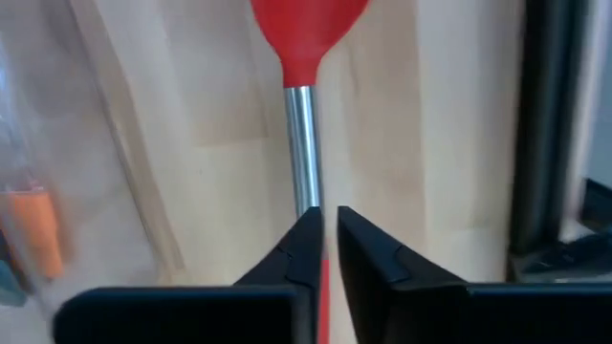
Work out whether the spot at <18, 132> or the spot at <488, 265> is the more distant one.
the spot at <488, 265>

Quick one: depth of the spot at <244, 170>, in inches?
Around 7.4 inches.

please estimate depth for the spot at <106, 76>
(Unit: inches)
Close to 6.7 inches.

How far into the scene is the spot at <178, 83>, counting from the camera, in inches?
About 6.8 inches.

